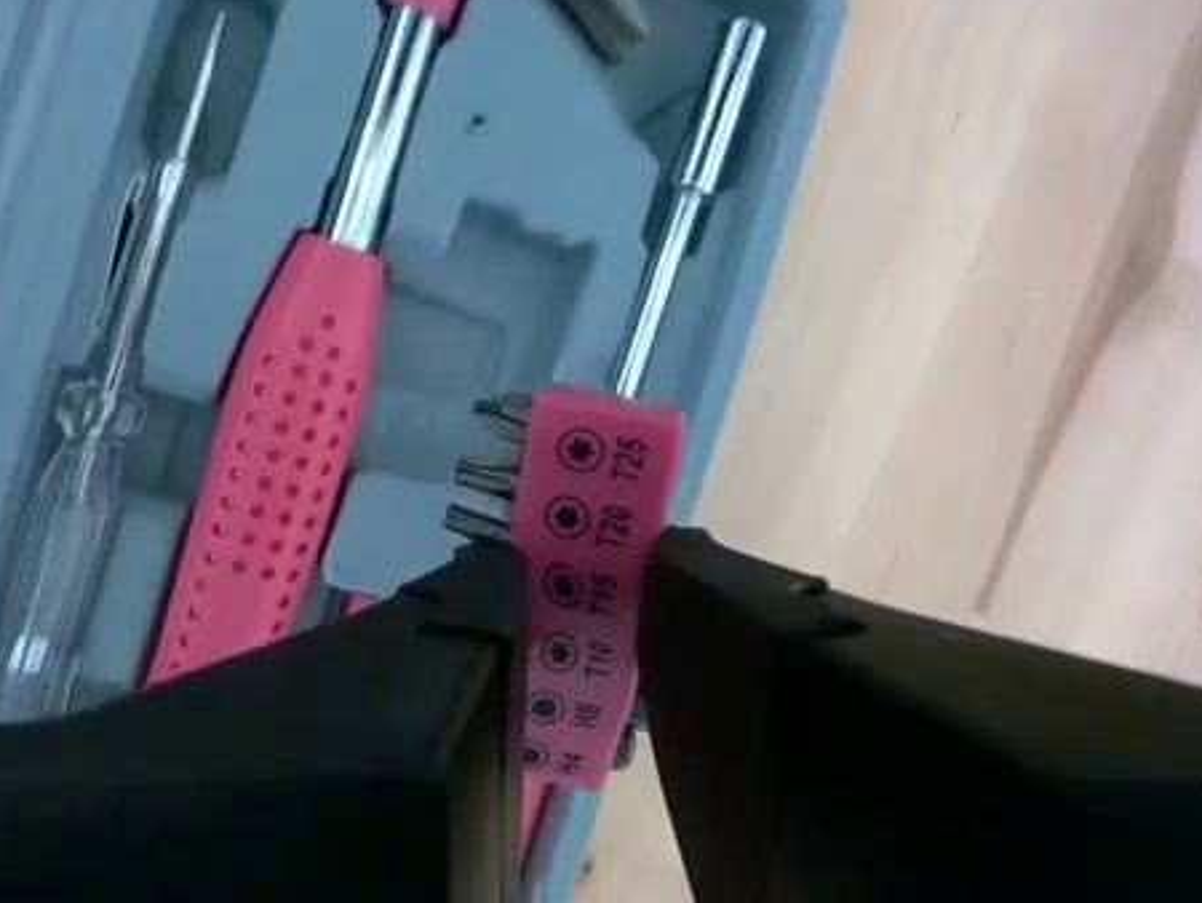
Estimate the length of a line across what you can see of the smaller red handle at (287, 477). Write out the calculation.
True span ≈ 2.1 cm
Endpoints: (211, 454), (336, 492)
Span in pixels = √((336 - 211)² + (492 - 454)²) = 131 px
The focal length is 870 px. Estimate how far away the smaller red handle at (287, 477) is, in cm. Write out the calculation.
Depth = focal length · true span / span in pixels = 870 · 2.1 / 131 = 13.9 cm
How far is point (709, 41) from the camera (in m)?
0.173
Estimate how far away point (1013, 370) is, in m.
0.208
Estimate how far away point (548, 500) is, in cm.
9.6
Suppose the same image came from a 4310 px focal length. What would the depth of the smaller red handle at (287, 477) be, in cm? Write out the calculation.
Depth = focal length · true span / span in pixels = 4310 · 2.1 / 131 = 69.1 cm
